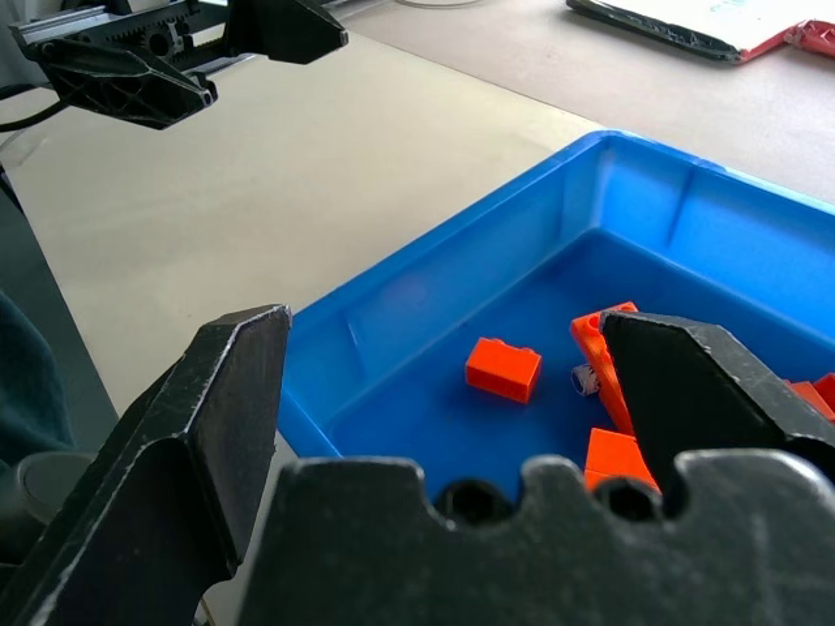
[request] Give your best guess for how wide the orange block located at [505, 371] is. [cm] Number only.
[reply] 3.0
